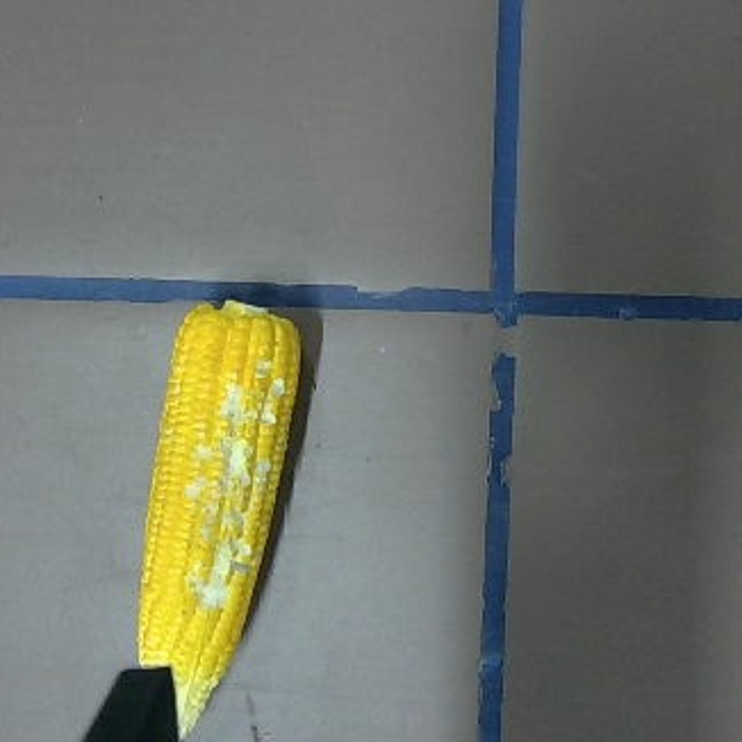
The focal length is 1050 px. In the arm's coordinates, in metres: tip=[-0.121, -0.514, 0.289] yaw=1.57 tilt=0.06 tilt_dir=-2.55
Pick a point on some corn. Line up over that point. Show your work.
Corn: pixel (237, 356)
Where the gripper would land: (463, 407)
Error right in the picture ≈ -0.087 m
Error up in the picture ≈ 0.028 m
Picture right, in the arm's axes = (cos(yaw), sin(yaw)) = (cos(1.57), sin(1.57)) = (0.001, 1.000)
Picture up, in the arm's axes = (-sin(yaw), cos(yaw)) = (-1.000, 0.001)
Move = error right * picture right + error up * picture up = -0.087 * (0.001, 1.000) + 0.028 * (-1.000, 0.001) = (-0.028, -0.087) m
New position = tip + move = (-0.121, -0.514) + (-0.028, -0.087) = (-0.149, -0.601) m
Length of the move = sqrt((-0.028)^2 + (-0.087)^2) = 0.091 m
Lined up already (within 0.02 m)? 0.091 >= 0.02, so no
